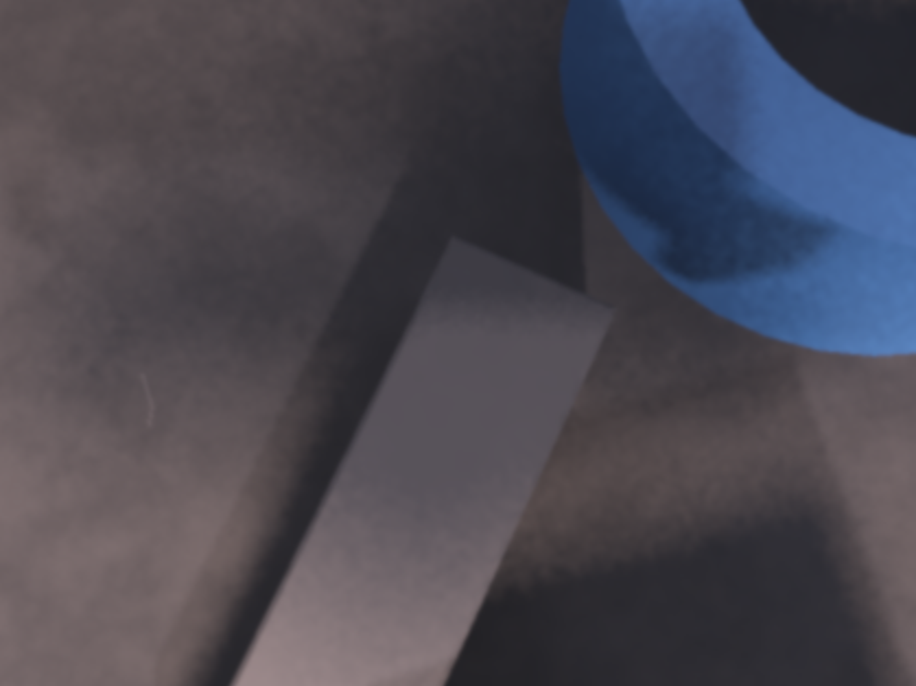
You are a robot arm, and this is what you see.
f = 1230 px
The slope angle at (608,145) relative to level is 90°.
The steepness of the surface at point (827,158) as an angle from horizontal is 0°.
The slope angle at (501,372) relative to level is 0°.
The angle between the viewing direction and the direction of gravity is 16°.
